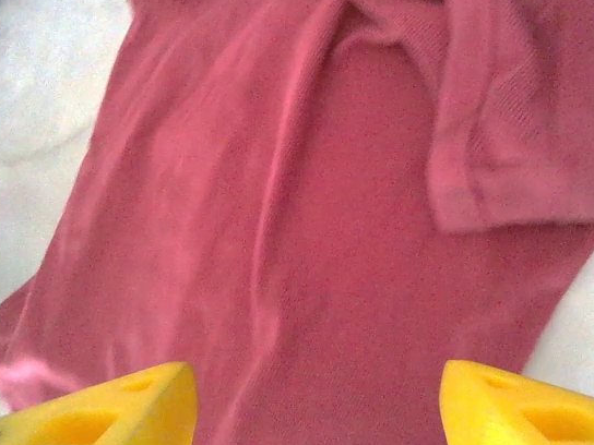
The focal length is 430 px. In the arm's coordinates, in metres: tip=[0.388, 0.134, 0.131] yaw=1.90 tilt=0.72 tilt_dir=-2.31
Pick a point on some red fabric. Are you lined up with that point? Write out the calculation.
Red fabric: pixel (357, 167)
Going straight down, the gripper lands at: (415, 334)
Error right in the picture ≈ -0.025 m
Error up in the picture ≈ 0.084 m
Picture right, in the arm's axes = (cos(yaw), sin(yaw)) = (cos(1.90), sin(1.90)) = (-0.323, 0.946)
Picture up, in the arm's axes = (-sin(yaw), cos(yaw)) = (-0.946, -0.323)
Move = error right · picture right + error up · picture up = -0.025 · (-0.323, 0.946) + 0.084 · (-0.946, -0.323) = (-0.071, -0.051) m
Target = tip + move = (0.388, 0.134) + (-0.071, -0.051) = (0.317, 0.083) m
Length of the move = √((-0.071)² + (-0.051)²) = 0.087 m
Lined up (within 0.02 m)? 0.087 ≥ 0.02, so no
